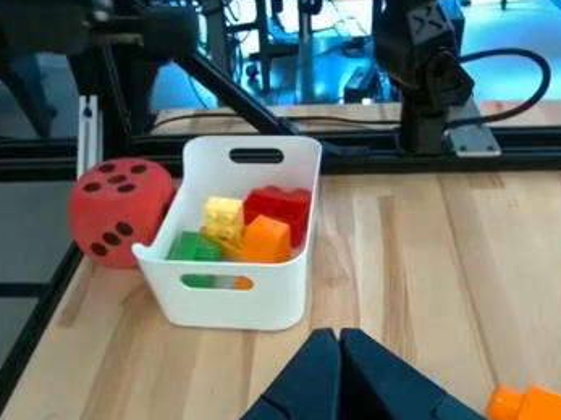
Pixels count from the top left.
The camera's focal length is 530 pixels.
Query: Which way does the orange block located at (537, 414) slide in the picture if it's pulled toward the red die located at (122, 197), right or left? Answer in JSON.
Result: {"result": "left"}
Query: If the orange block located at (537, 414) slid into the red die located at (122, 197), which way would the red die located at (122, 197) get knocked from the camera's view, left or right? Answer in JSON.
Result: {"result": "left"}
